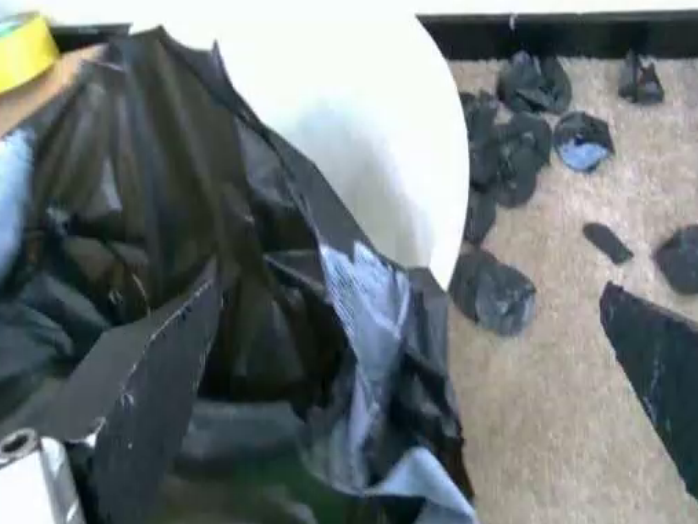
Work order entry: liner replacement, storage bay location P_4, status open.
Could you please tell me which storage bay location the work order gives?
Storage bay P_4.
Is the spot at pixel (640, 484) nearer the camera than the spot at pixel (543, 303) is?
Yes.
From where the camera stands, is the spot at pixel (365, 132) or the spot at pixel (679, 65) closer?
spot at pixel (365, 132)
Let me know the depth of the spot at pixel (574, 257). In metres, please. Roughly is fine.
0.50
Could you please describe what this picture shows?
Shiny black plastic with some light blue material lies over a rounded white surface, beside a carpeted floor scattered with dark crumpled items.
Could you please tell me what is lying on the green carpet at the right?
The carpet is beige, with dark crumpled items on it.
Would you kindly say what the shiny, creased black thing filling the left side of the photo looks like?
It looks like a black plastic bag or sheet.
